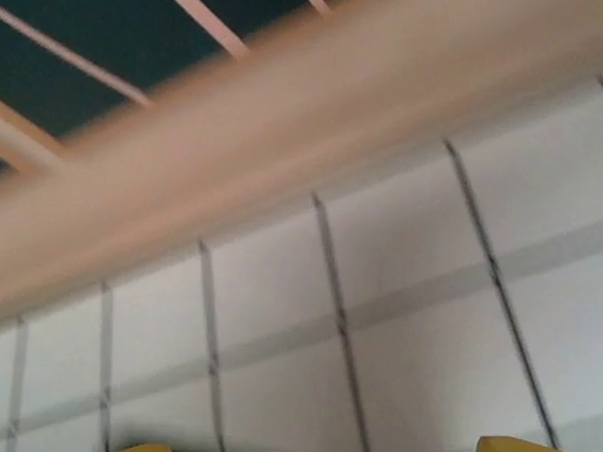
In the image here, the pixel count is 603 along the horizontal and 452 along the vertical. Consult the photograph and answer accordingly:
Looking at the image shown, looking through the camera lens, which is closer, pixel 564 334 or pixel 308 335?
pixel 564 334

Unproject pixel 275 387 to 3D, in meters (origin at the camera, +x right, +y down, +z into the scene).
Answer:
(-0.017, 0.105, 0.366)

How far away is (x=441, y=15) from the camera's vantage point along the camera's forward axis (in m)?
0.344

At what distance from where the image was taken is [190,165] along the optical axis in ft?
1.406

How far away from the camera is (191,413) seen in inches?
15.20

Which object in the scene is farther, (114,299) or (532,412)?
(114,299)

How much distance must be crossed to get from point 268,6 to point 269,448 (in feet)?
0.865

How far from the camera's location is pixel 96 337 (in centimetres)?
45.9

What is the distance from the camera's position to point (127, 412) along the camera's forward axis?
411 millimetres

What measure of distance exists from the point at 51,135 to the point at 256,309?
7.21 inches

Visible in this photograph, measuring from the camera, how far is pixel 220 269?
1.409 feet

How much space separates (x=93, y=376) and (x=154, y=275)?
92mm

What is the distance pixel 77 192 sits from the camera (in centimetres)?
44.0

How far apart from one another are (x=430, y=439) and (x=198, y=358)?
0.571 feet

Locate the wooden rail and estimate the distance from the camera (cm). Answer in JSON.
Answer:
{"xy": [281, 124], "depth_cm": 40.3}

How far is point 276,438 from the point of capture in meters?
0.350

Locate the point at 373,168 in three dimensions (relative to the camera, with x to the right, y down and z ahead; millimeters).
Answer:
(51, -40, 406)

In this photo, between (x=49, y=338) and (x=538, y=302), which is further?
(x=49, y=338)
